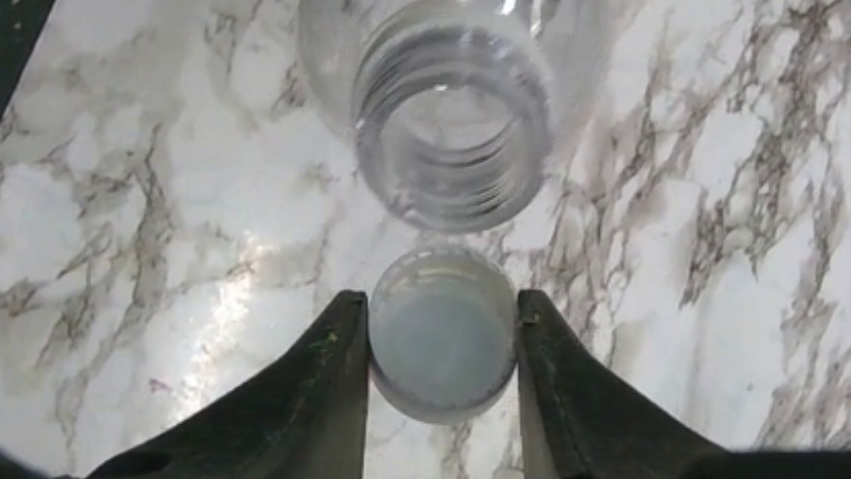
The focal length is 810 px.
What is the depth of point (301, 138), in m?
0.403
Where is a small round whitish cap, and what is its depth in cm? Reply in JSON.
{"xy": [442, 301], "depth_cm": 14.3}
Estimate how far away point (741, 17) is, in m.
0.482
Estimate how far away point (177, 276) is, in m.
0.391
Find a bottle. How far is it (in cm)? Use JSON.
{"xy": [453, 7], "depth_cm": 11.9}
